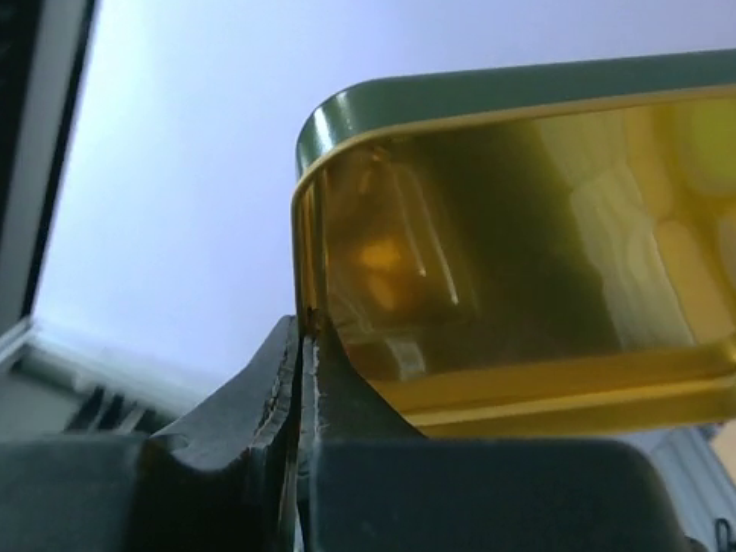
I'd like the distance from the camera to the spot at pixel (455, 312). Answer in cm.
20.3 cm
I'd like the distance from the camera to the spot at pixel (99, 145). Answer in cm.
76.5 cm
I'd like the distance from the camera to the spot at pixel (20, 224). Answer in cm.
254.6 cm
I'd like the distance from the camera to the spot at pixel (12, 131). Answer in cm.
232.3 cm
I'd like the distance from the camera to the spot at pixel (598, 6). Answer in cm.
63.5 cm
I'd like the distance from the camera to the spot at pixel (604, 405). Answer in cm.
22.7 cm
